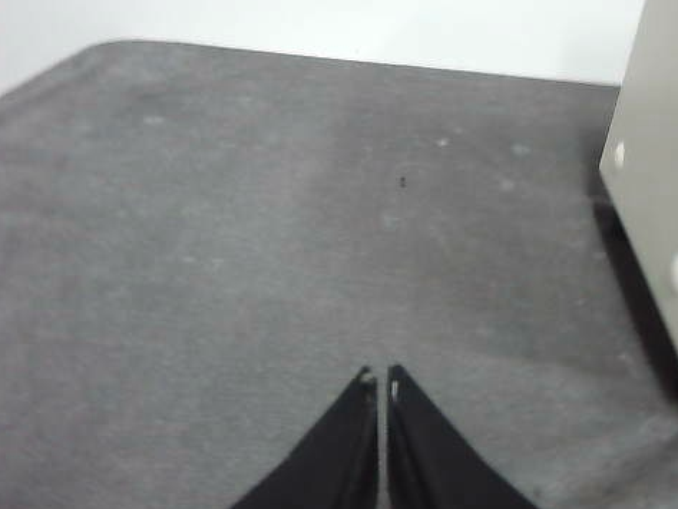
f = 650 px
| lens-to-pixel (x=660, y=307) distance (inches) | 12.1 |
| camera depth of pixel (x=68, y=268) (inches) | 14.4 |
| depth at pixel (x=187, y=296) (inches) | 13.7 |
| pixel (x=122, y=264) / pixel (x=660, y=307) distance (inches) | 11.1 |
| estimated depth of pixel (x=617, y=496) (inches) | 9.9 |
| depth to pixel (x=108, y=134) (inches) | 20.4 |
